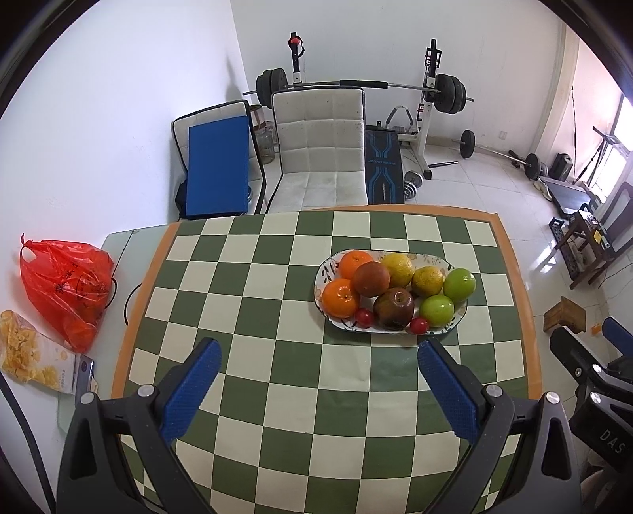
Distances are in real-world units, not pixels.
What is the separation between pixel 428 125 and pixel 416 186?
60.7 cm

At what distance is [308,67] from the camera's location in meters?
1.497

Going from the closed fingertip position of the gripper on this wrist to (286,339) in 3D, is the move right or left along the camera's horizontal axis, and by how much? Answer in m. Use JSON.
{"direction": "left", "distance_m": 0.054}

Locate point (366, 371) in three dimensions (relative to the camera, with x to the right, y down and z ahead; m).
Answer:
(0.078, 0.168, 0.363)

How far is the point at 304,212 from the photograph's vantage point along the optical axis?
56.2 centimetres

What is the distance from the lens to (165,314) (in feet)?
1.454

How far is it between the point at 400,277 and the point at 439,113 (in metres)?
2.243

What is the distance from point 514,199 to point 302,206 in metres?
1.929

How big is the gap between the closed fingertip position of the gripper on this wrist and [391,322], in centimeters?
25.8

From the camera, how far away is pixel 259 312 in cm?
43.4

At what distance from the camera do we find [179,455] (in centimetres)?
28.6

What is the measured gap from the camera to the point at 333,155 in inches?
41.67

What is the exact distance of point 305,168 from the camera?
112.5cm

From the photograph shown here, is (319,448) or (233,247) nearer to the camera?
(319,448)

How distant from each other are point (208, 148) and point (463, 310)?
3.628 feet

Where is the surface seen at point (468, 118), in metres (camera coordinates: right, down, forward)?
(1.466, -1.465, 1.687)

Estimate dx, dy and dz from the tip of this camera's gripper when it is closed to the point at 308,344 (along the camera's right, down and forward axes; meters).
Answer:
(-0.016, 0.094, 0.265)

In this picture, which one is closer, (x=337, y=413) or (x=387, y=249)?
(x=337, y=413)

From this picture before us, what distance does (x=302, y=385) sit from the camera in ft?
1.178

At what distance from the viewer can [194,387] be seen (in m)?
0.081

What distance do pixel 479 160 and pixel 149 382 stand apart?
2841 mm

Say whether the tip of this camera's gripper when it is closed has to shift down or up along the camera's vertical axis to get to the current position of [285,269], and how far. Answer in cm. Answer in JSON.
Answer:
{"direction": "up", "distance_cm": 3.3}

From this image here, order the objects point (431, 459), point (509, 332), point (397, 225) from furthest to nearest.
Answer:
point (397, 225)
point (509, 332)
point (431, 459)

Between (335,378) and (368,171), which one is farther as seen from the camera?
(368,171)

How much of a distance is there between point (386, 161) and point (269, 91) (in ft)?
3.200

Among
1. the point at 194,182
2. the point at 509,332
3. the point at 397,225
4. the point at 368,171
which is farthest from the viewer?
the point at 368,171

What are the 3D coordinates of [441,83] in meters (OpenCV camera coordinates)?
(0.900, -1.350, 1.214)
